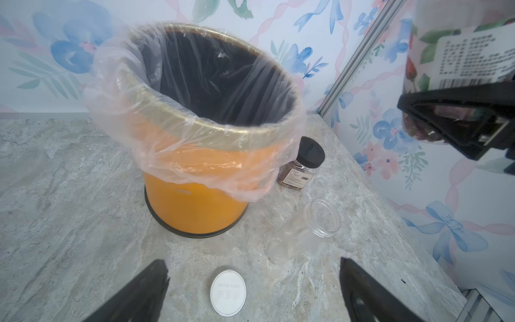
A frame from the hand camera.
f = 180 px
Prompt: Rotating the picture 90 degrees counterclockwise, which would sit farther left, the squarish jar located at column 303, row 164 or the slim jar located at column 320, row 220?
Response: the squarish jar

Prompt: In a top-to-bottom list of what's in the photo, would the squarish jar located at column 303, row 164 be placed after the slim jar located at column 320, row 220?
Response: no

